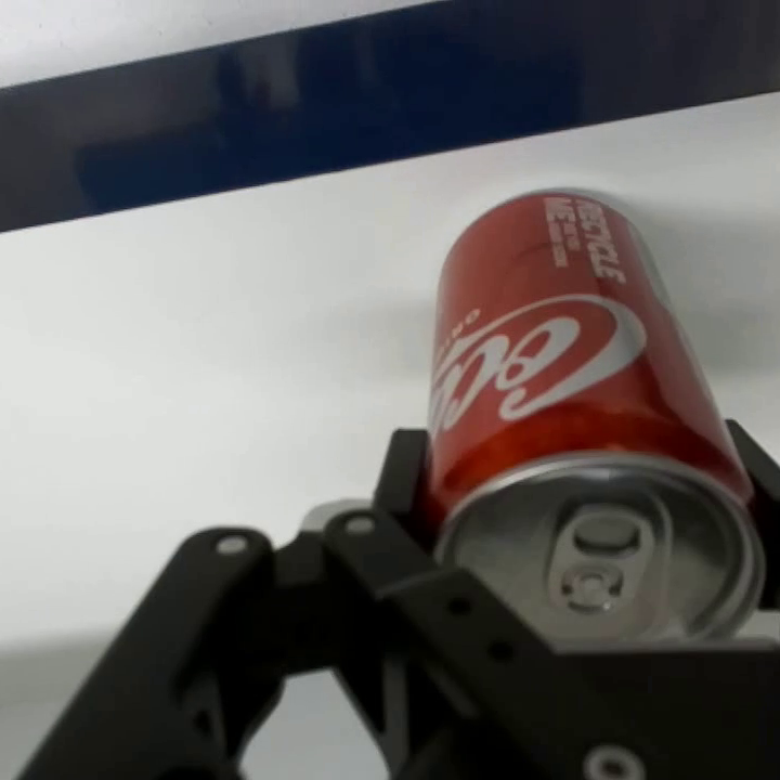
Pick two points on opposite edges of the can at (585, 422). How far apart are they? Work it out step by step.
Physical span ≈ 5.0 cm
Edges: (430, 450), (712, 400)
Span in pixels = √((712 - 430)² + (450 - 400)²) = 286 px
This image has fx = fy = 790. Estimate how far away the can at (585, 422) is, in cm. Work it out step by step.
Depth = focal length × physical span / span in pixels = 790 × 5.0 / 286 = 13.8 cm
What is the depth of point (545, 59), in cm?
20.4
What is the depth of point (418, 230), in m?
0.202
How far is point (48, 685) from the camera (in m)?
0.416
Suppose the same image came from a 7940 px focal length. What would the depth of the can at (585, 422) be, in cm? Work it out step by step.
Depth = focal length × physical span / span in pixels = 7940 × 5.0 / 286 = 138.8 cm
